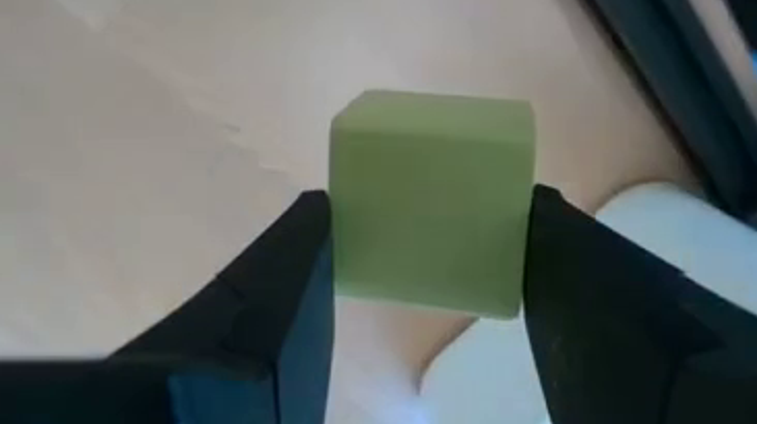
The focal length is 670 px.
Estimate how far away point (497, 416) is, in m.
0.204
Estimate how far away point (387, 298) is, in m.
0.102
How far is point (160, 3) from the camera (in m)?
0.161
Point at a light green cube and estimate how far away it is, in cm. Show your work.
Position in the image: (433, 226)
Edge pixels: (330, 197), (528, 210)
Span in the image = √((528 − 330)² + (210 − 197)²) = 198 px
Real span ≈ 2.9 cm
Depth = focal length × real span ÷ span in the image = 670 × 2.9 ÷ 198 = 9.8 cm
